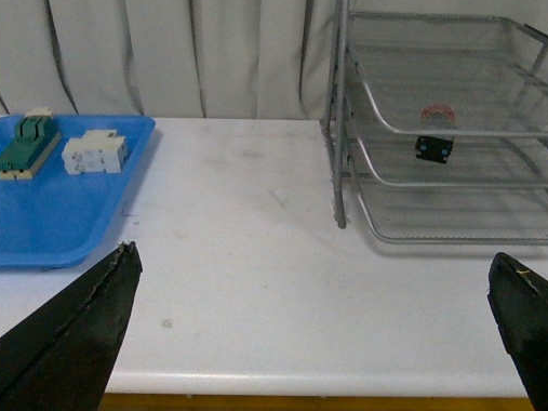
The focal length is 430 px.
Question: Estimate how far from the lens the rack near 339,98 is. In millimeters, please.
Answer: approximately 504 mm

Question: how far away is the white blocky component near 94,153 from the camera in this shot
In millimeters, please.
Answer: approximately 590 mm

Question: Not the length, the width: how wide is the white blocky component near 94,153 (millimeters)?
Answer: approximately 85 mm

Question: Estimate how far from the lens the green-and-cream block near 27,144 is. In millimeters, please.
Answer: approximately 609 mm

